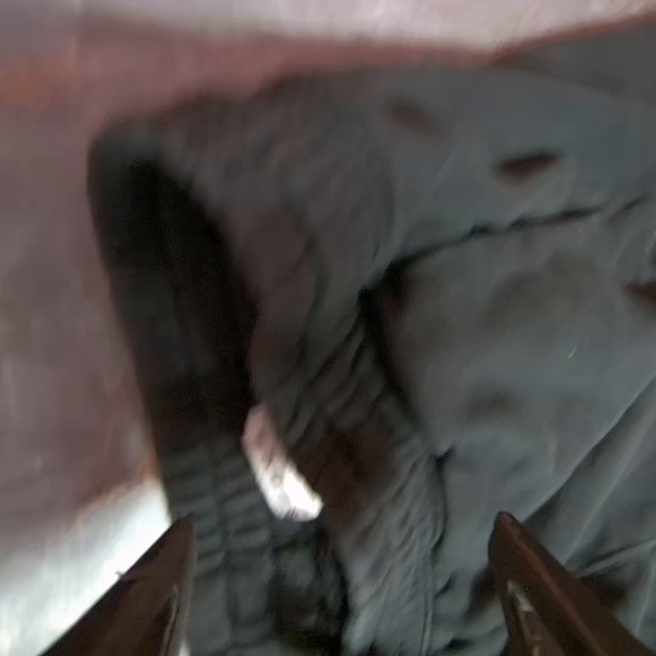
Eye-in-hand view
Quick sanity check: is the black cloth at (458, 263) closer than 200 millimetres to the end effector tips?
(A) No (B) Yes
B
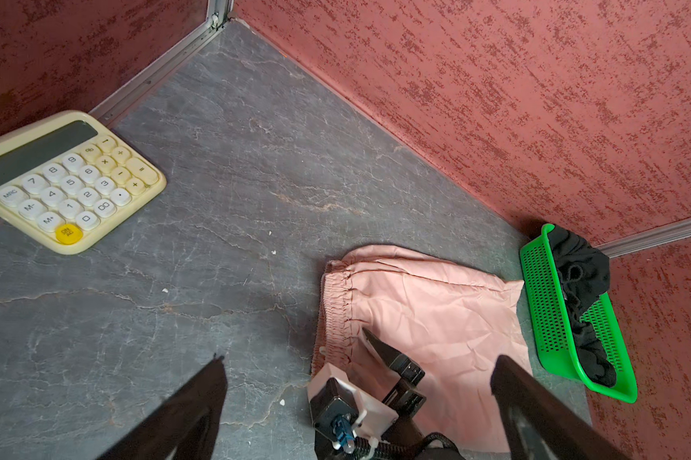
Quick sanity check: is the cream calculator closer than 300 millimetres to the end effector tips?
(A) Yes (B) No
B
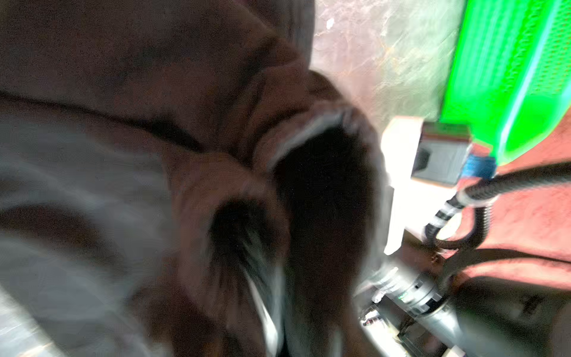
Quick sanity check: is the green perforated basket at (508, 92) closer than 490 millimetres to the end effector tips?
(A) Yes (B) No
A
